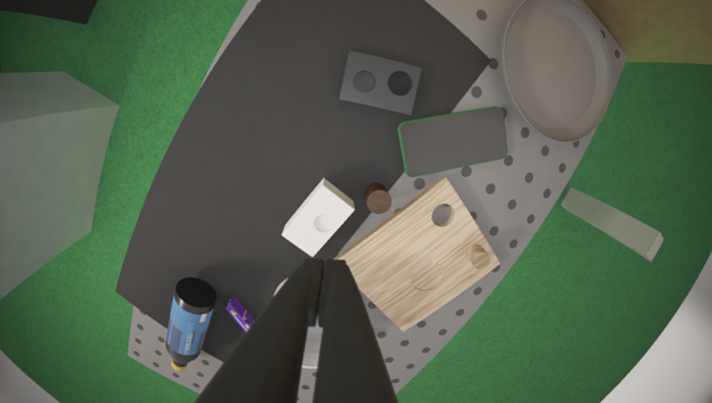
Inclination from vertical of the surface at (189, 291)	0 deg
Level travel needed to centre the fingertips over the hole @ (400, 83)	12 cm
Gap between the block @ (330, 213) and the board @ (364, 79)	10 cm
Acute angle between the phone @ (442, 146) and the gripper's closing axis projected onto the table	13 deg
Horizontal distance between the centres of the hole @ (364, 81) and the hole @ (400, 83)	4 cm
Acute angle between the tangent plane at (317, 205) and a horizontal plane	0 deg
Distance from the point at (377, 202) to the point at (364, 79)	15 cm
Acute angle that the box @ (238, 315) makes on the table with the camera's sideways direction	64 deg
